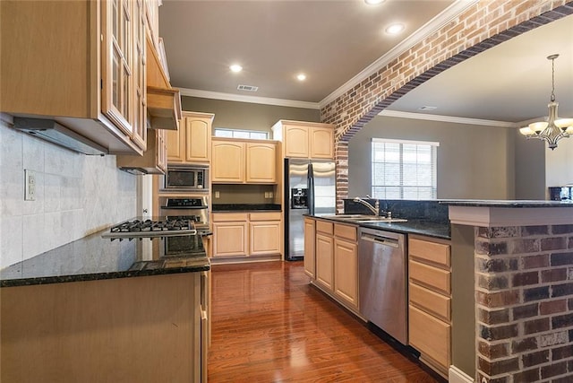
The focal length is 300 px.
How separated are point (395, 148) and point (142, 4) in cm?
587

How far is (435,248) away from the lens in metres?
1.86

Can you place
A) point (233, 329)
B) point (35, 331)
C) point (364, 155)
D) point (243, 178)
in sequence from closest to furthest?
point (35, 331), point (233, 329), point (243, 178), point (364, 155)

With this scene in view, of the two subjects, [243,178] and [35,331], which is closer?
[35,331]

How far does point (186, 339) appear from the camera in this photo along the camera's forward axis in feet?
3.88

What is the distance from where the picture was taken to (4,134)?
108 centimetres

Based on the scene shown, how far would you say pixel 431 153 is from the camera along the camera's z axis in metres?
6.93

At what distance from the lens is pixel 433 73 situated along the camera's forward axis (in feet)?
11.1

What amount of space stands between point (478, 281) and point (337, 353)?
1.12m

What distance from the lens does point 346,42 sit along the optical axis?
11.9 feet

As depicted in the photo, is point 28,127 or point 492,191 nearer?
point 28,127

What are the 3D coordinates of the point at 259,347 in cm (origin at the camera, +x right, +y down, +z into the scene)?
(-20, 117, 226)

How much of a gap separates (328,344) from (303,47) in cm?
330

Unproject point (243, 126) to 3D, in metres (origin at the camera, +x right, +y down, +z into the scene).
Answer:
(-0.81, -1.20, 5.61)

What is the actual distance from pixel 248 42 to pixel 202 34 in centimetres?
53

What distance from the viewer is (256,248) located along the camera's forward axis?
511 centimetres

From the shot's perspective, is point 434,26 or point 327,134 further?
point 327,134

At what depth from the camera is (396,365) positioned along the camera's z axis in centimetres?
203

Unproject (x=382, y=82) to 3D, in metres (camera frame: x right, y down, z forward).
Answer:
(1.32, -1.50, 4.14)

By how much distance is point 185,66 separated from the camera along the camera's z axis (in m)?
4.31

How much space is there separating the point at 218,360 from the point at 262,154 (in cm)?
374

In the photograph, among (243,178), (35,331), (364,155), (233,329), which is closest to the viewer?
(35,331)

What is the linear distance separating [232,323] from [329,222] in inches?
54.0
